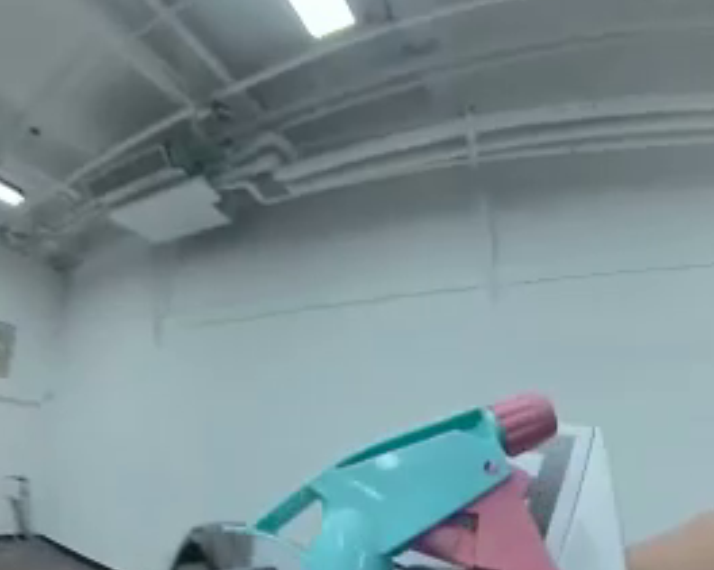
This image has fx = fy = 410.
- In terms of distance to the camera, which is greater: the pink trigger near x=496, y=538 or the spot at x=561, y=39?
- The spot at x=561, y=39.
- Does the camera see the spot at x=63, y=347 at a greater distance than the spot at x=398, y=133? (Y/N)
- Y.
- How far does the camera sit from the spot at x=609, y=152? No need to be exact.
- Approximately 2.4 m.
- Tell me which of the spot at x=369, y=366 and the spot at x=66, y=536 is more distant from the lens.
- The spot at x=66, y=536.
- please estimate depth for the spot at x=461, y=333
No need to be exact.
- Approximately 2.4 m.
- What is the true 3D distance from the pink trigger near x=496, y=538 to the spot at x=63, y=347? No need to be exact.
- Approximately 5.4 m.
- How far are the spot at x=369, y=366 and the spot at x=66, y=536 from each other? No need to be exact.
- Approximately 3.8 m.
